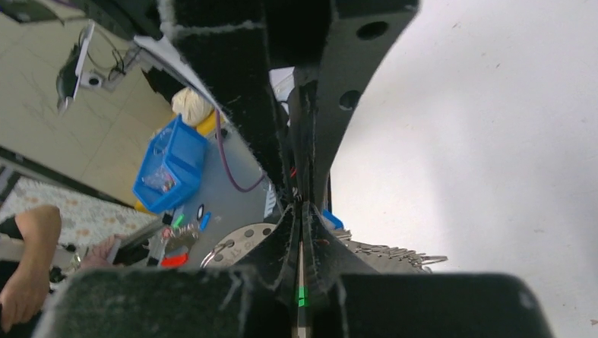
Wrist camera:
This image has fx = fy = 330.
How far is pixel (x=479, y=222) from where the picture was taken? 0.329 meters
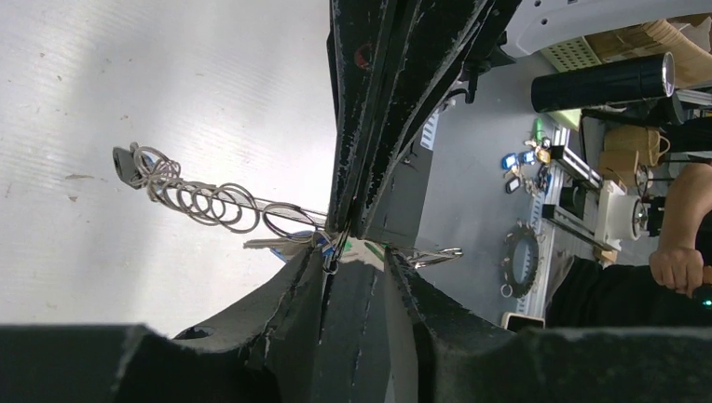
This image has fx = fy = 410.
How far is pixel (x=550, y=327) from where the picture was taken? 1.010 meters
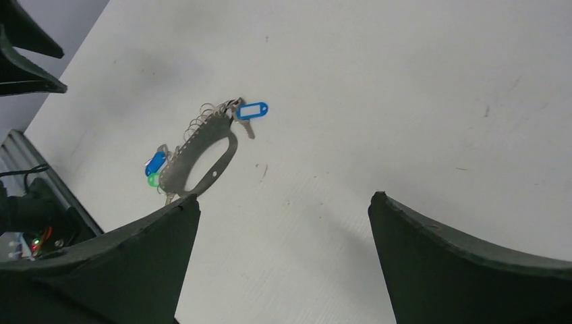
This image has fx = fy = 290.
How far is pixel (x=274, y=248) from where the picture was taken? 0.360 meters
